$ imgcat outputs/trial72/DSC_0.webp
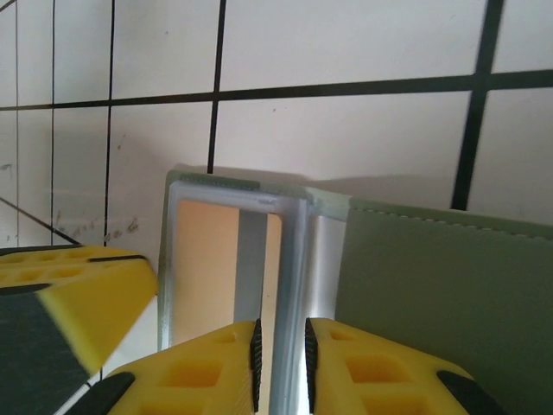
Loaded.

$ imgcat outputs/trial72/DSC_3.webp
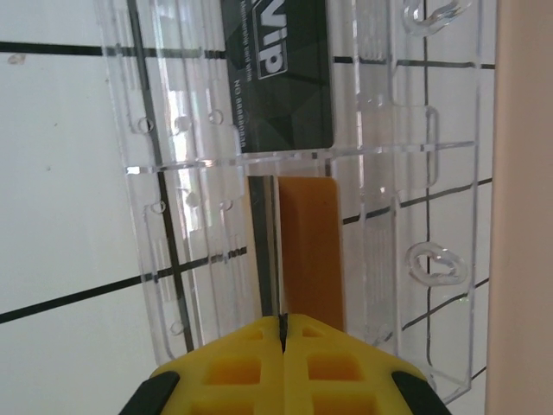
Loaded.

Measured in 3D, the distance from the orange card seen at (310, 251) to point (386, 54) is 17.1 cm.
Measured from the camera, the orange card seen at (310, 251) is 11.4 cm away.
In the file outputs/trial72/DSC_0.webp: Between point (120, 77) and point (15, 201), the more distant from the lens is point (15, 201).
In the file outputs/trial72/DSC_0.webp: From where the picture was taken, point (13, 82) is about 33.6 cm away.
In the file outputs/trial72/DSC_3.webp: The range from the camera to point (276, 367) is 6.5 cm.
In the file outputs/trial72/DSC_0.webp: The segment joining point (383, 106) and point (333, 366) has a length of 7.1 cm.
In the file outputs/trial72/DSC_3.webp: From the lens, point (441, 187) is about 27.4 cm away.
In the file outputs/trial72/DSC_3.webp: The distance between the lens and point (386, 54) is 22.4 cm.
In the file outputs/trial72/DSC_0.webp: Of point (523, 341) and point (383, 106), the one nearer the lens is point (523, 341).
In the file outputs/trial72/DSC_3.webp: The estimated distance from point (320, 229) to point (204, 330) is 10.0 cm.
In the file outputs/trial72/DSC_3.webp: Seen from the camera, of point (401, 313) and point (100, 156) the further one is point (401, 313).
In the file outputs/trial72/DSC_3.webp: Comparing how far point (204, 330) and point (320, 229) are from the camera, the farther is point (204, 330).
